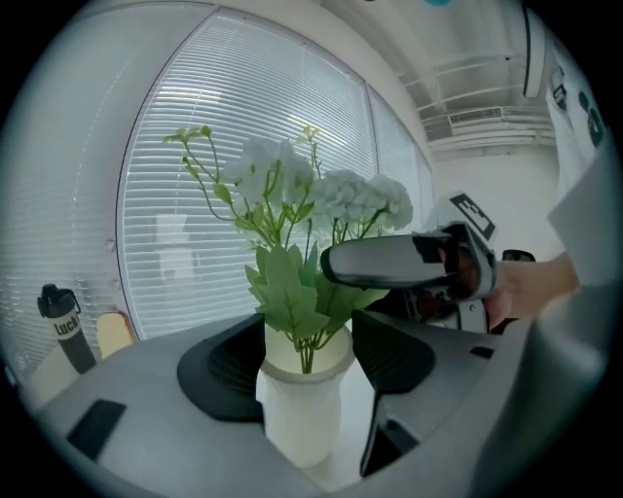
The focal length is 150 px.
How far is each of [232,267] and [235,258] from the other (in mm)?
30

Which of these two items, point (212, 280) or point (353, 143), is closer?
point (212, 280)

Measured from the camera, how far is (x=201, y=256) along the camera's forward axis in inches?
13.61

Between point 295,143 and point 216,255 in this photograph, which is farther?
point 295,143

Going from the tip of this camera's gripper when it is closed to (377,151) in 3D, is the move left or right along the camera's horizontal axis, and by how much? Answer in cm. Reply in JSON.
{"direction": "right", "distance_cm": 40.6}

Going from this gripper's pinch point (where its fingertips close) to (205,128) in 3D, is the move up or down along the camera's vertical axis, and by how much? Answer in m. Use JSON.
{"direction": "up", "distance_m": 0.395}

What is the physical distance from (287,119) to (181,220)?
49.7 cm

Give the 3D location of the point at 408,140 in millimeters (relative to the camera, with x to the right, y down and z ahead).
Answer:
(1037, -1137, 1185)

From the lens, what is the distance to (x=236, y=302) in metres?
0.41

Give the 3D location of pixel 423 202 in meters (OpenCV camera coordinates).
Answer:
(1.425, -0.561, 1.542)

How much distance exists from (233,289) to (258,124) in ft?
1.76

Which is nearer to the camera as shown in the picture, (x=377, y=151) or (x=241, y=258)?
(x=241, y=258)

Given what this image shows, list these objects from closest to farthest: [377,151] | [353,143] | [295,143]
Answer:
[295,143] < [353,143] < [377,151]

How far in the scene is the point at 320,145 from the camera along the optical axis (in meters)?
0.54

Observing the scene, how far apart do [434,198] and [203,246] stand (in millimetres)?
3163

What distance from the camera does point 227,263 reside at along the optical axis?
15.32 inches

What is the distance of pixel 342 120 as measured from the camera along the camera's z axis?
23.38 inches

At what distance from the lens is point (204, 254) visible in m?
0.35

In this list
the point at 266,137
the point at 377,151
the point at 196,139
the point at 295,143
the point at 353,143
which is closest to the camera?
the point at 196,139

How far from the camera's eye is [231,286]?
15.66 inches

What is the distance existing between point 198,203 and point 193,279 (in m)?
0.21

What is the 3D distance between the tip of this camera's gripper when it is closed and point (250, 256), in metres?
0.37

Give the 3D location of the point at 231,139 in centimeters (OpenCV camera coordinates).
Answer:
(-23.7, -32.3, 34.9)

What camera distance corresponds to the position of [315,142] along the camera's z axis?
1.715ft

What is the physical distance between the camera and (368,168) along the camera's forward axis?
0.73 metres

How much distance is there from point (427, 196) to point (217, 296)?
2.50m

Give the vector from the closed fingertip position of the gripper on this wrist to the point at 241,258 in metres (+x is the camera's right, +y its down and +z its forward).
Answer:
(-0.213, -0.020, 0.304)
